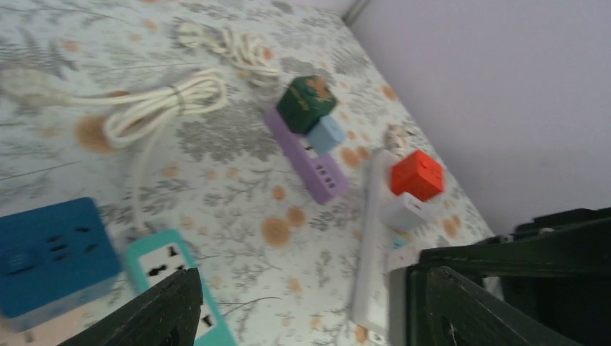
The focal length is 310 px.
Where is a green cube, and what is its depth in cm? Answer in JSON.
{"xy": [308, 101], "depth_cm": 40.4}
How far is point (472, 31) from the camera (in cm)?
66.9
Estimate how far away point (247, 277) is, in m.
0.34
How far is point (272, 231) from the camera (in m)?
0.39
